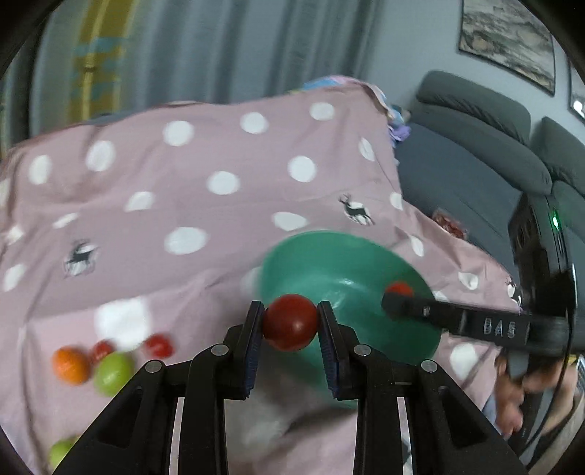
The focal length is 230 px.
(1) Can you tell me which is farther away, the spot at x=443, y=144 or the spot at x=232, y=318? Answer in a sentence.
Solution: As for the spot at x=443, y=144 and the spot at x=232, y=318, the farther away is the spot at x=443, y=144.
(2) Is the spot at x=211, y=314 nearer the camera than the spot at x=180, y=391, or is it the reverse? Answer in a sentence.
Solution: Between the spot at x=180, y=391 and the spot at x=211, y=314, the nearer to the camera turns out to be the spot at x=180, y=391.
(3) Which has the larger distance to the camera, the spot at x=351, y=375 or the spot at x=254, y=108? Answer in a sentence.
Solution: Seen from the camera, of the spot at x=351, y=375 and the spot at x=254, y=108 the further one is the spot at x=254, y=108.
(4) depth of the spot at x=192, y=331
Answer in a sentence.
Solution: In this image, the depth of the spot at x=192, y=331 is roughly 19.7 cm.
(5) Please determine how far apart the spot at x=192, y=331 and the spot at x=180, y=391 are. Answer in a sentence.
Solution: The actual distance between the spot at x=192, y=331 and the spot at x=180, y=391 is close to 15.0 cm.
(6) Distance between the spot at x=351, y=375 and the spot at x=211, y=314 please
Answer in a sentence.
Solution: The distance separating the spot at x=351, y=375 and the spot at x=211, y=314 is roughly 17.1 cm.
